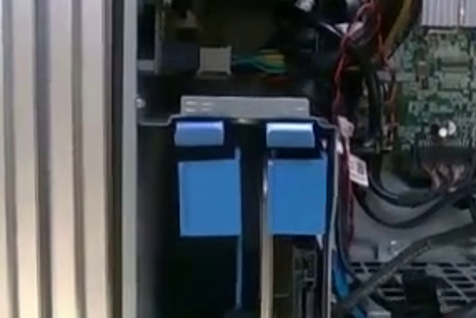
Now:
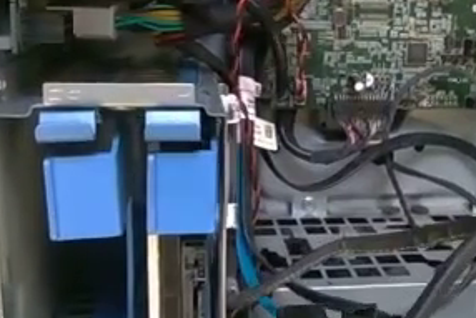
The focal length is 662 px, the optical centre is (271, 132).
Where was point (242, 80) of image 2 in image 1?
[338, 118]
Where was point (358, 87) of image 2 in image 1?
[442, 134]
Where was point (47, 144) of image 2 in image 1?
[183, 148]
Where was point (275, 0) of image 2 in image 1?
[368, 46]
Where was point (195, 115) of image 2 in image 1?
[309, 126]
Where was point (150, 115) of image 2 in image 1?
[270, 126]
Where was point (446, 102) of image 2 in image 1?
out of view
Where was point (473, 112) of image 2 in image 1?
out of view
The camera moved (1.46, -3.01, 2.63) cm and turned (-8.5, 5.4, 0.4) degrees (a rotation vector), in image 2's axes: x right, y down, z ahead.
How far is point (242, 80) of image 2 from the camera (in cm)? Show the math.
In image 1: (338, 118)
Lens distortion: small
Corrected for the turn = (338, 118) rotated by (8.5, -5.4, -0.4) degrees = (275, 19)
Parallax in y = 19 − 80 = -61 px
Pixels from centre = 19 − 132 = -113 px
Depth = (focal length × move down − pixels from centre × move ahead) ÷ parallax = (662 × (-3.01) − (-113) × 2.63) ÷ (-61) = (-1992.62 − (-297.19)) ÷ (-61) = -1695.43 ÷ (-61) = 27.8 cm
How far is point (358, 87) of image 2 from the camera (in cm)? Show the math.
In image 1: (442, 134)
Lens distortion: small
Corrected for the turn = (442, 134) rotated by (8.5, -5.4, -0.4) degrees = (378, 35)
Parallax in y = 35 − 87 = -52 px
Pixels from centre = 35 − 132 = -97 px
Depth = (focal length × move down − pixels from centre × move ahead) ÷ parallax = (662 × (-3.01) − (-97) × 2.63) ÷ (-52) = (-1992.62 − (-255.11)) ÷ (-52) = -1737.51 ÷ (-52) = 33.4 cm
